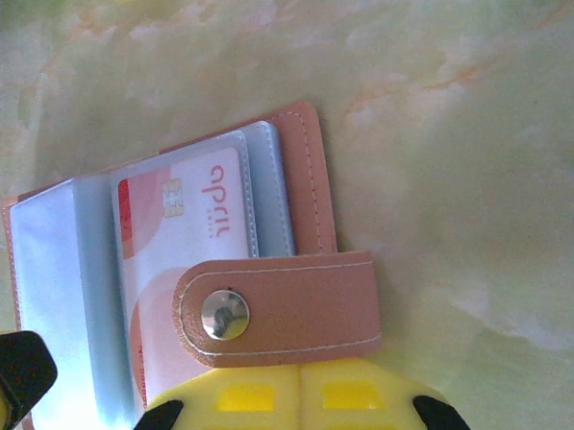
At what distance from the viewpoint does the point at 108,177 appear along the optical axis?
0.13 metres

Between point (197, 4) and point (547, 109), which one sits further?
point (197, 4)

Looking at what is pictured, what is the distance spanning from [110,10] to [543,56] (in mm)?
148

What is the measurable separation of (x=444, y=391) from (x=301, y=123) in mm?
74

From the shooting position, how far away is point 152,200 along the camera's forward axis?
11.9 centimetres

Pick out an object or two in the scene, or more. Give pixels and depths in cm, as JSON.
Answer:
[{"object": "table", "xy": [461, 125], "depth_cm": 8.3}]

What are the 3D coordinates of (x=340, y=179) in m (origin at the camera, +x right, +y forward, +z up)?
(0.014, 0.097, 0.009)

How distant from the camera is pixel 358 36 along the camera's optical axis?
9.4 cm

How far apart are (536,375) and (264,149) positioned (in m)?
0.08

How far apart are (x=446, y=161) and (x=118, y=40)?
0.421 feet

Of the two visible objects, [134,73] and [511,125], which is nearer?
[511,125]

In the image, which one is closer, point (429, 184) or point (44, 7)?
point (429, 184)

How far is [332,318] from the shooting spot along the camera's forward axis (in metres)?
0.08

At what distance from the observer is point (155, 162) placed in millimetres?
120

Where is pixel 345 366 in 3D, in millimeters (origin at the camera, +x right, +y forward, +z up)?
(12, 75, -30)

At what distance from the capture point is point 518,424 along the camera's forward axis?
7.7 centimetres

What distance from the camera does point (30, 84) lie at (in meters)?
0.17

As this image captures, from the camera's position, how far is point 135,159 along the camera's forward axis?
0.450 ft
